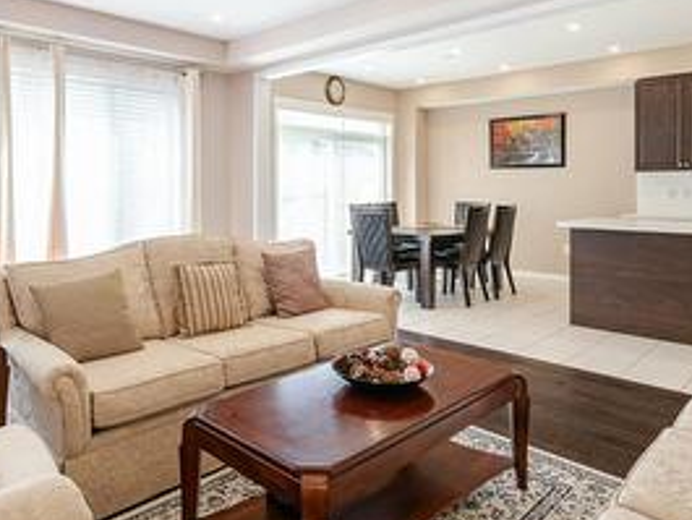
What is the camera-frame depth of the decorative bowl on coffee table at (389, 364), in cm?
208.6
